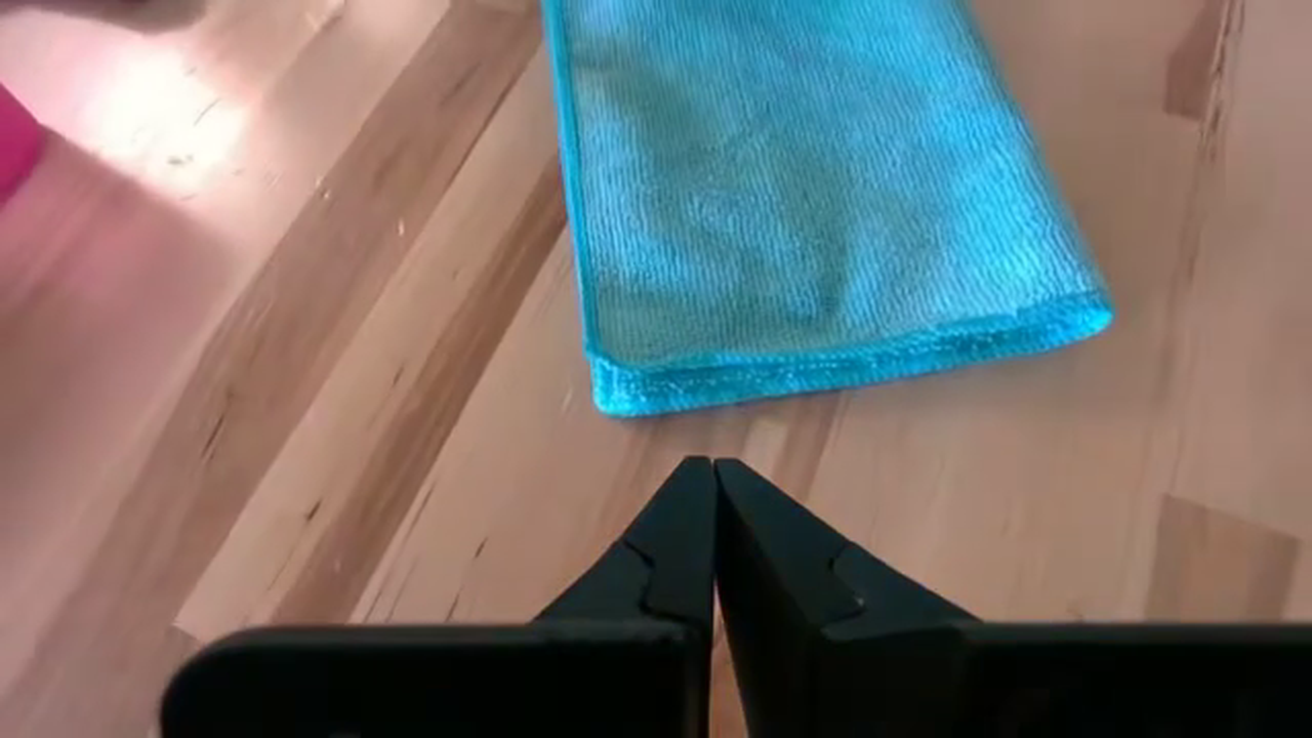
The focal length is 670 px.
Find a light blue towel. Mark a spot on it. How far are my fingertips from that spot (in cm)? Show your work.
Where the fingertips would meet: pixel (723, 491), depth ≈ 11.0 cm
Light blue towel: pixel (827, 238), depth ≈ 19.8 cm
Forward = object depth - fingertip depth = 19.8 - 11.0 = 8.8 cm
Right of the fingertips ≈ 3.9 cm
Down from the fingertips ≈ -6.0 cm
Straight-line distance = √(forward² + right² + down²) = √(8.8² + 3.9² + (-6.0)²) = 11.3 cm
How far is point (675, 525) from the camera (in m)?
0.08
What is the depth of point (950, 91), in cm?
20.8
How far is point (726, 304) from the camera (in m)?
0.19
